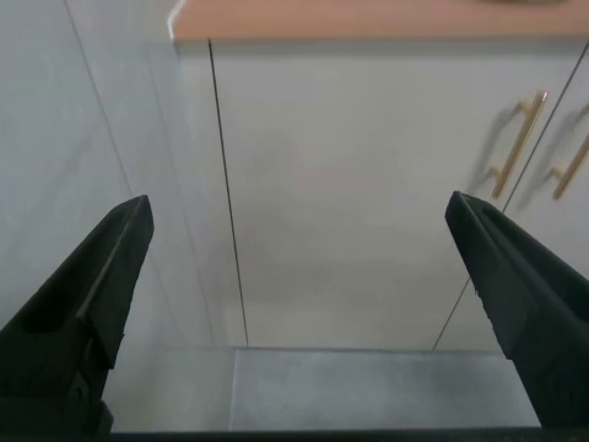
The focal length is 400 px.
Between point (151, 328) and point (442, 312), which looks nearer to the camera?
point (151, 328)

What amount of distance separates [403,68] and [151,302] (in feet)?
1.07

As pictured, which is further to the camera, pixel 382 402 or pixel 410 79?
pixel 382 402

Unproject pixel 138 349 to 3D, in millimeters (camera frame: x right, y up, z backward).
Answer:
(-130, -107, -323)

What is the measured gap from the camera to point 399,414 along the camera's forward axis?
815 millimetres

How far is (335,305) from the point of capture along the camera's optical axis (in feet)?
2.20

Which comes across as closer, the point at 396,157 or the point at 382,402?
the point at 396,157

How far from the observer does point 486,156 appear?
47.6 cm

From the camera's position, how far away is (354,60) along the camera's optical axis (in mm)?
391

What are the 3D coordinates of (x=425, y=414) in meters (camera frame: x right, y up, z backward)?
(0.265, -0.393, -0.818)

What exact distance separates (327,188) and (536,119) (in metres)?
0.24

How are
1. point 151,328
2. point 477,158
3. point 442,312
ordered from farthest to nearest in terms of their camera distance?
1. point 442,312
2. point 477,158
3. point 151,328

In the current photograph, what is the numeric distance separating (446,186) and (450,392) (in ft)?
1.77

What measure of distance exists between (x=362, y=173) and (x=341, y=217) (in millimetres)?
75

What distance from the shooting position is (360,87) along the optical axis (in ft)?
1.35

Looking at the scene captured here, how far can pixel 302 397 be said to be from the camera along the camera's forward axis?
82.0 centimetres

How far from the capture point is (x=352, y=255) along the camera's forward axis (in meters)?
0.59

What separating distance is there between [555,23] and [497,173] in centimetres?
17.7

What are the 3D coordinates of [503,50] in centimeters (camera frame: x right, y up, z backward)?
(19.9, 16.2, -39.1)

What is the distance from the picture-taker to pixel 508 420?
0.82m

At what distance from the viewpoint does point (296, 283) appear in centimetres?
63.2

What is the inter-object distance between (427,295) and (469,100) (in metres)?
0.34

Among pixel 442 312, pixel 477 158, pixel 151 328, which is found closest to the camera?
pixel 151 328
